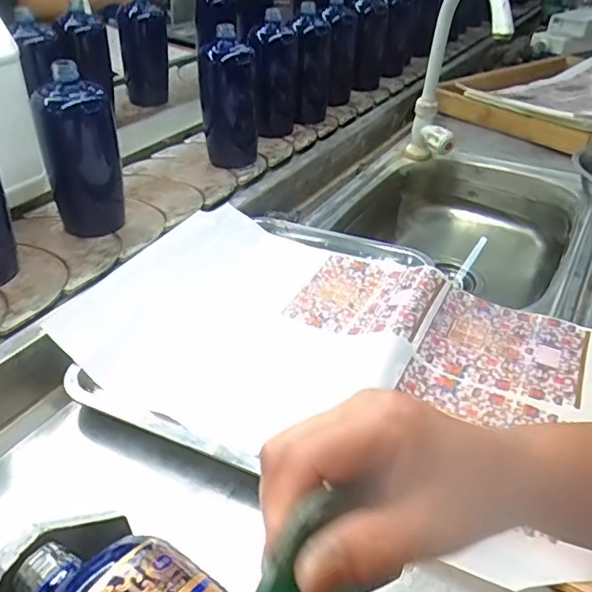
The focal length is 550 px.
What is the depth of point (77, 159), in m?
0.613
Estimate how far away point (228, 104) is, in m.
0.797
